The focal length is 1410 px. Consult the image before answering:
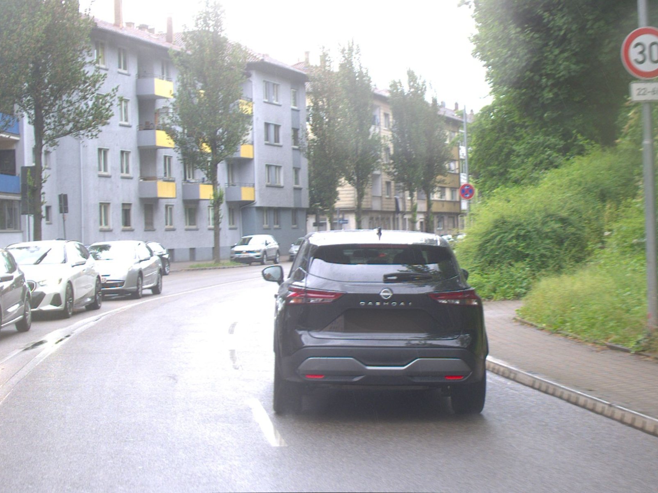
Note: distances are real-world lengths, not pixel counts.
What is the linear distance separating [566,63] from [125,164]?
34627mm

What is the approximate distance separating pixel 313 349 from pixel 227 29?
196 ft

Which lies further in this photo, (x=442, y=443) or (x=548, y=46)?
(x=548, y=46)

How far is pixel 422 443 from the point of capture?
1081cm

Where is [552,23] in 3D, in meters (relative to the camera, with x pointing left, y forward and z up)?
(-6.77, 42.78, 6.72)

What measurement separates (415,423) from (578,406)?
227 centimetres

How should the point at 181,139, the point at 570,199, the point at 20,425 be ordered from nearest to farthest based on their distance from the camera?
the point at 20,425 < the point at 570,199 < the point at 181,139

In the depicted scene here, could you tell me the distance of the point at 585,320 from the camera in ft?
63.0

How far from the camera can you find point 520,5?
139ft

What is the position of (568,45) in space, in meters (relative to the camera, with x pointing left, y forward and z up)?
(-7.15, 42.20, 5.97)

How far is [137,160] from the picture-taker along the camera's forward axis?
7352cm

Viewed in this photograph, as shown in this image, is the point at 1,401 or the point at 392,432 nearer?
the point at 392,432

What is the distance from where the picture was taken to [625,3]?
41.0m

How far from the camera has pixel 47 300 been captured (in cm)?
2624

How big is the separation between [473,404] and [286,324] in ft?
5.62

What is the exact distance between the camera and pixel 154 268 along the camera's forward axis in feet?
114

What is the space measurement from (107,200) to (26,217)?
25.3 feet

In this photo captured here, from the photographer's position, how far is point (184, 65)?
79413 millimetres

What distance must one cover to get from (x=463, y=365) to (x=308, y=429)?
4.48 ft

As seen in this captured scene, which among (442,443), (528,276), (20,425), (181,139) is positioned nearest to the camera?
(442,443)

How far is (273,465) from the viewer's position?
31.8 feet

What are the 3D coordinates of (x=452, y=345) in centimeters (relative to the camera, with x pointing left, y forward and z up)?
(-98, 1109, -77)

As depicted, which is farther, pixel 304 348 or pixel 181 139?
pixel 181 139
